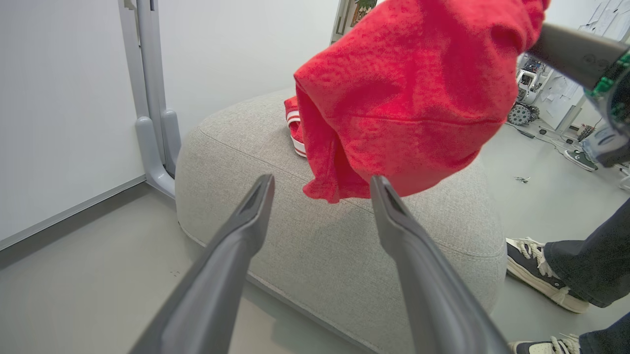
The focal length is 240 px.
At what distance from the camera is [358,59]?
142mm

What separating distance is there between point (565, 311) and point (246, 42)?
1233 mm

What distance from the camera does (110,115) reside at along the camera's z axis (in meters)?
0.49

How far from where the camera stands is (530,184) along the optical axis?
1522 mm

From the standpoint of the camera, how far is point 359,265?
0.32 m

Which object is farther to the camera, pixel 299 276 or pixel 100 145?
pixel 100 145

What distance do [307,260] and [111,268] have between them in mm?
443

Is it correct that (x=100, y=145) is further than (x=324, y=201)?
Yes

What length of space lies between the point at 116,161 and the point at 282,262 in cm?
47.5

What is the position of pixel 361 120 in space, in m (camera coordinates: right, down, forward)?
(0.029, -0.031, 0.154)

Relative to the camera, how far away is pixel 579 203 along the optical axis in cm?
142.9

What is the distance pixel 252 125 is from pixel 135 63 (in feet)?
1.10

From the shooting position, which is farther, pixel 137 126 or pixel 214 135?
pixel 137 126

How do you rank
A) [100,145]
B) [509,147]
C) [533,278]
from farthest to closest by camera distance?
[509,147], [533,278], [100,145]

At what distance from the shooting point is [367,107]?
0.15 meters

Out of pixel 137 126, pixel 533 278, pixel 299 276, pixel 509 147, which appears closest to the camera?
pixel 299 276

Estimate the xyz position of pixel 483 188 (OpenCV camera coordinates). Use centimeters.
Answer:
(27.4, 3.1, 39.2)

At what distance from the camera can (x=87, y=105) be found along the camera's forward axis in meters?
0.45

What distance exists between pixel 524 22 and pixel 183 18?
66.2 centimetres

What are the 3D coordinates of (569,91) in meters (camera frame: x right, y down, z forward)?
(2.733, -0.838, 2.477)

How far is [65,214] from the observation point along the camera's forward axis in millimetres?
481

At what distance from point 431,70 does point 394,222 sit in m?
0.10

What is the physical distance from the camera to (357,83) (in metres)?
0.14
